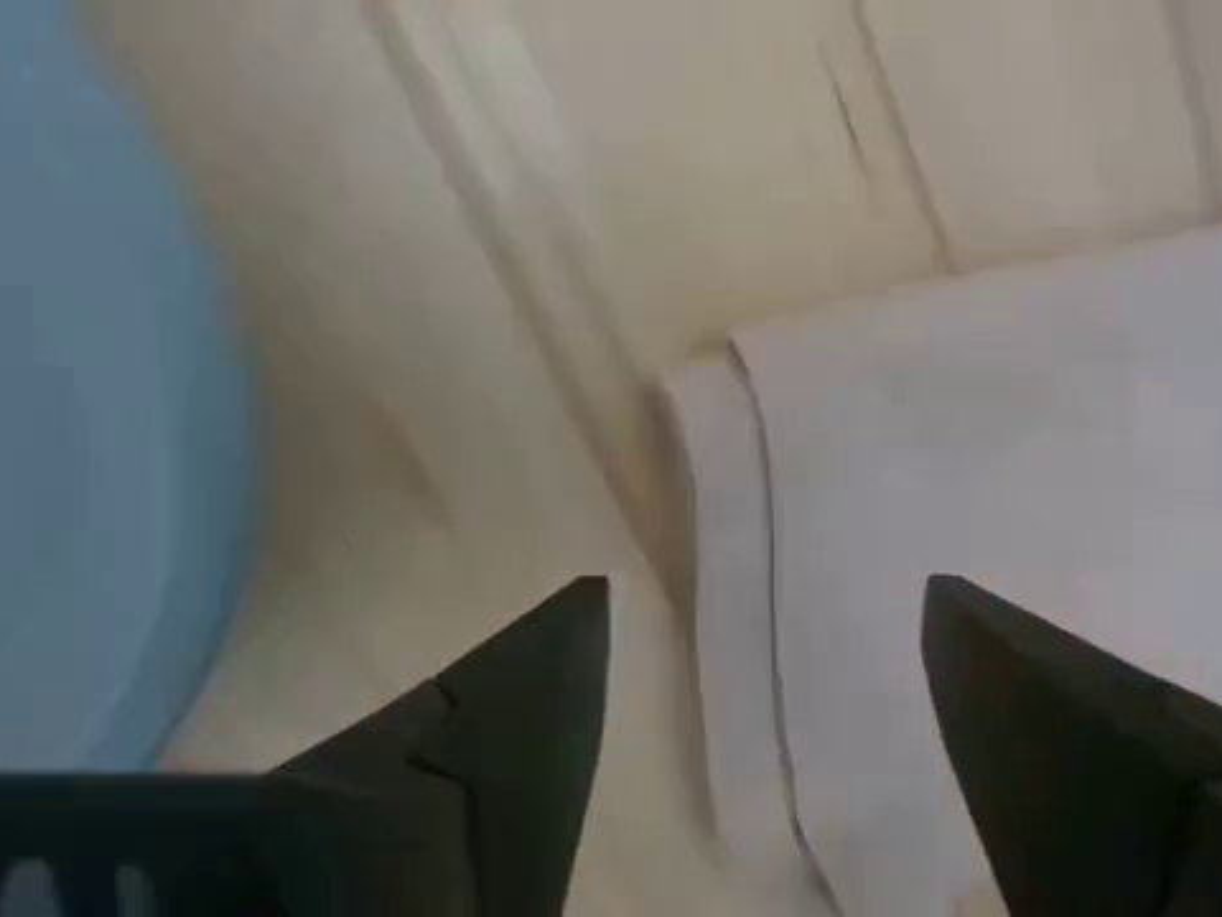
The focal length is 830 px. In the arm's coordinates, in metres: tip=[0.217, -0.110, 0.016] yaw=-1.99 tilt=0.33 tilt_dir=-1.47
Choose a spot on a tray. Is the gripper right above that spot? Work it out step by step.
Tray: pixel (24, 383)
Spot straight below the gripper: (698, 542)
Error right in the picture ≈ -0.092 m
Error up in the picture ≈ 0.029 m
Picture right, in the arm's axes = (cos(yaw), sin(yaw)) = (cos(-1.99), sin(-1.99)) = (-0.407, -0.913)
Picture up, in the arm's axes = (-sin(yaw), cos(yaw)) = (0.913, -0.407)
Move = error right × picture right + error up × picture up = -0.092 × (-0.407, -0.913) + 0.029 × (0.913, -0.407) = (0.064, 0.072) m
Goal = tip + move = (0.217, -0.110) + (0.064, 0.072) = (0.281, -0.038) m
Length of the move = √(0.064² + 0.072²) = 0.096 m
Lined up (within 0.02 m)? 0.096 ≥ 0.02, so no
